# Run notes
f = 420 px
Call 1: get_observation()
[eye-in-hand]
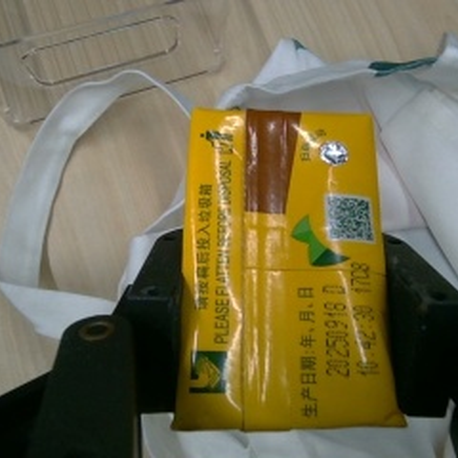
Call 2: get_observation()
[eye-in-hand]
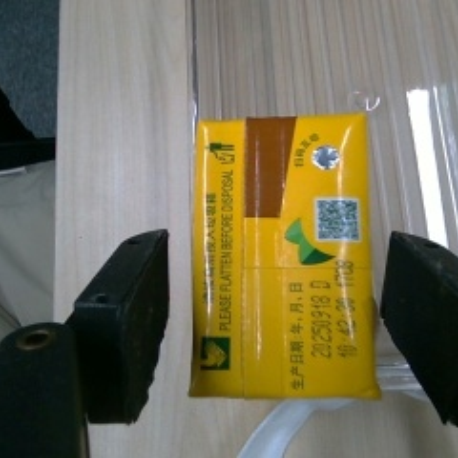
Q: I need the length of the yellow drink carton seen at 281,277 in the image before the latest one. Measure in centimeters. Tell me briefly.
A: It comes to about 6.1 cm.
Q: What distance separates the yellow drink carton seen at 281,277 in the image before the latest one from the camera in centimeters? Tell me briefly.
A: 7.9 cm from the camera.
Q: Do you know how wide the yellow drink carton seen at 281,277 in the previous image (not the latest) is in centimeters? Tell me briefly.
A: 4.0 cm or so.
